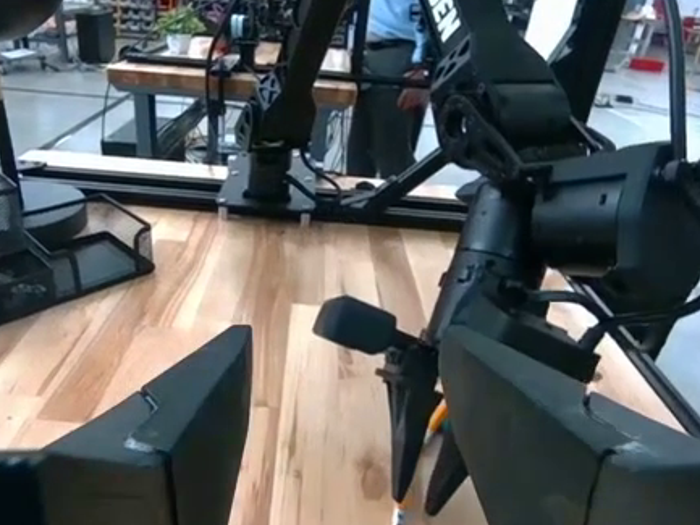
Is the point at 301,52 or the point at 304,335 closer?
the point at 304,335

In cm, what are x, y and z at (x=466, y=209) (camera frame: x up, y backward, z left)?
(7.5, -74.7, -16.1)

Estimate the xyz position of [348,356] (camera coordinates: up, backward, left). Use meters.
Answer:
(-0.082, -0.461, 0.002)

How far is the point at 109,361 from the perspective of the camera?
16.27 inches

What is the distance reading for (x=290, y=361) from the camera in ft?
1.456

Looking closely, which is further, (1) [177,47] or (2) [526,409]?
(1) [177,47]

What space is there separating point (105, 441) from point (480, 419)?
5.9 cm

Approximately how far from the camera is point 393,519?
321mm

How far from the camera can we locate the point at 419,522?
32.5 cm

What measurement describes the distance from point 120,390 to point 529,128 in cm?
33.8

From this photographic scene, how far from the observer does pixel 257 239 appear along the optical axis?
0.638 metres

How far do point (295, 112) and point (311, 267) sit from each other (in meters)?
0.201

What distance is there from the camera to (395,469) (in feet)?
1.073

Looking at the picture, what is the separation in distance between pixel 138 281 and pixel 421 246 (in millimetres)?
344

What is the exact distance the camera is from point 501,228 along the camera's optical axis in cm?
31.4

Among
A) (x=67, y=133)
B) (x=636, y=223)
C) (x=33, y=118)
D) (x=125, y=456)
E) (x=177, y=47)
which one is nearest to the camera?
(x=125, y=456)

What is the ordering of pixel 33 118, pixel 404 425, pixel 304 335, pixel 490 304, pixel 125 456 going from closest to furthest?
pixel 125 456 → pixel 490 304 → pixel 404 425 → pixel 304 335 → pixel 33 118

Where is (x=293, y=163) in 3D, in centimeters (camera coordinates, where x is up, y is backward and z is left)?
(14.4, -76.0, 8.4)

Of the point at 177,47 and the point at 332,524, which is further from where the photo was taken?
the point at 177,47

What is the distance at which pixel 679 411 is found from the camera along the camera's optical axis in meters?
0.448

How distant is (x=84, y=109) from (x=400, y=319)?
14.125 feet

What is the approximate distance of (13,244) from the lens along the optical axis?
1.584 feet

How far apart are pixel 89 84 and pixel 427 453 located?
5.198m
